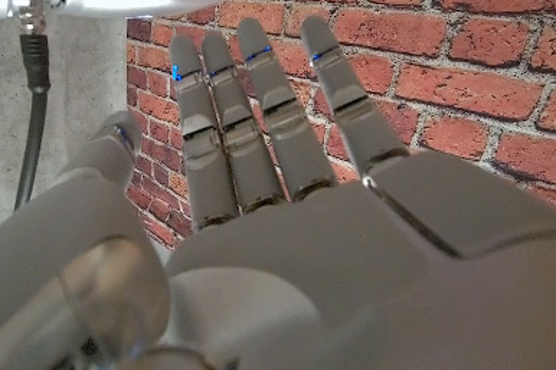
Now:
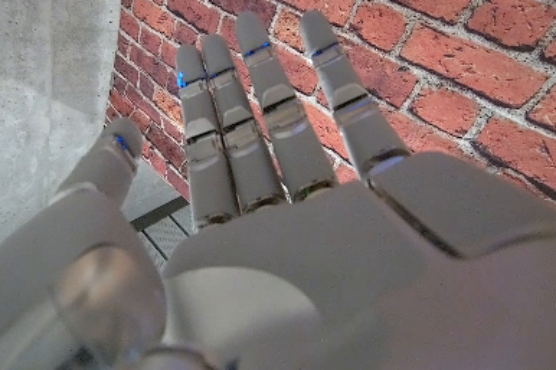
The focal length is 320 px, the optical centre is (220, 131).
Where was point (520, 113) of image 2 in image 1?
[529, 124]
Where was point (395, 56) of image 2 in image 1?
[391, 97]
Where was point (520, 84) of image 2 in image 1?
[519, 97]
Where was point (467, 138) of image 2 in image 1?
[485, 160]
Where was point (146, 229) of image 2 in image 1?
hidden
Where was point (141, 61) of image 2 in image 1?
[153, 151]
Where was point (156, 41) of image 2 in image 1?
[164, 129]
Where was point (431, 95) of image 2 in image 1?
[436, 125]
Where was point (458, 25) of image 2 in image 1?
[441, 56]
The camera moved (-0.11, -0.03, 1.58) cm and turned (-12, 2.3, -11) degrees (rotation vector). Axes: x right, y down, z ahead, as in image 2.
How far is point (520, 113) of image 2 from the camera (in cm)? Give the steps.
Same point in image 1: (529, 124)
Lens distortion: small
Corrected for the turn = (529, 124) rotated by (12, -2.3, 11) degrees = (509, 115)
Parallax in x = 509 − 520 = -11 px
Pixels from centre = 509 − 220 = 289 px
Depth = (focal length × move right − pixels from centre × move ahead) / parallax = (320 × (-0.11) − 289 × 1.58) / (-11) = (-35.2 − 456.62) / (-11) = -491.82 / (-11) = 44.7 cm
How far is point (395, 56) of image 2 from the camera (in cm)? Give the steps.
Same point in image 1: (391, 97)
Lens distortion: small, but non-square pixels can throw off triangulation
Depth ≈ 54.1 cm
